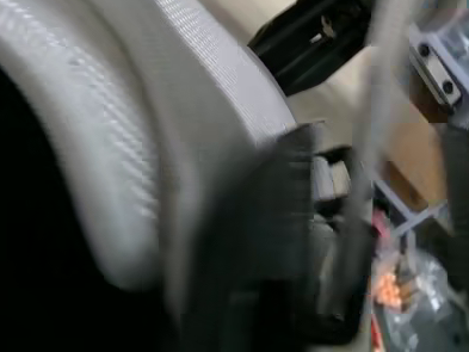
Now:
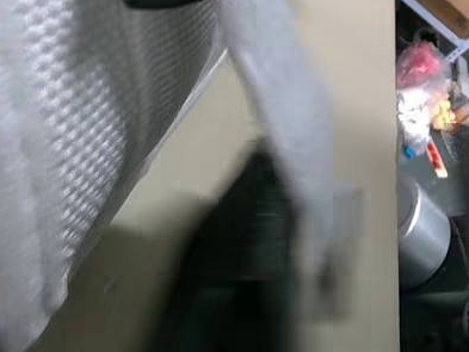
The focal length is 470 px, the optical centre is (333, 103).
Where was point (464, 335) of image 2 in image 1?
out of view
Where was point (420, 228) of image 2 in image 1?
out of view
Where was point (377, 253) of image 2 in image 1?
out of view
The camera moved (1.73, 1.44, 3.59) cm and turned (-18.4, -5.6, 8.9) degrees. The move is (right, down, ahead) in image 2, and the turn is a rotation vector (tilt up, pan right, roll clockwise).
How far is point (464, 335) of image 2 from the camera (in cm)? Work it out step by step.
Same point in image 1: out of view, so can't triangulate
Depth: about 23.4 cm
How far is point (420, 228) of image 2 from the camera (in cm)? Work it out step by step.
Same point in image 1: out of view, so can't triangulate
Depth: about 31.8 cm
